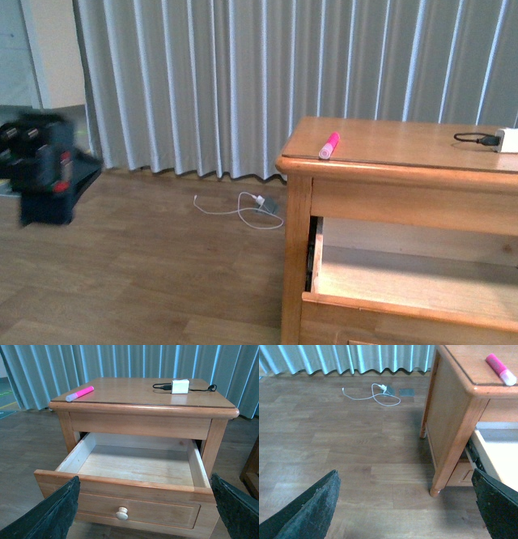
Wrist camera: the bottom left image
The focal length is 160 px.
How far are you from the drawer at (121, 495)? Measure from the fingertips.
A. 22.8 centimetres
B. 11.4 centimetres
A
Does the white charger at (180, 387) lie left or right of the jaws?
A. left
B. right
B
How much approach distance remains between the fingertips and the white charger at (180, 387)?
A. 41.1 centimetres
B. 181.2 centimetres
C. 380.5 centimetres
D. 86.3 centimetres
A
